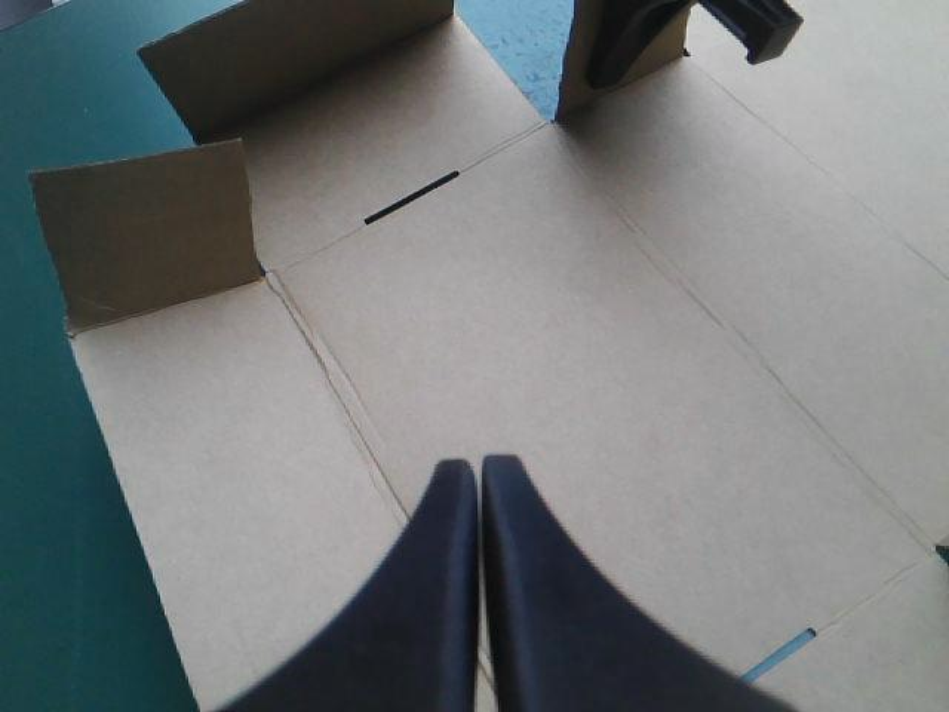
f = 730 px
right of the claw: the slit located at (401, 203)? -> no
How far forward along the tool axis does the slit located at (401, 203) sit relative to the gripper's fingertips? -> 306 mm
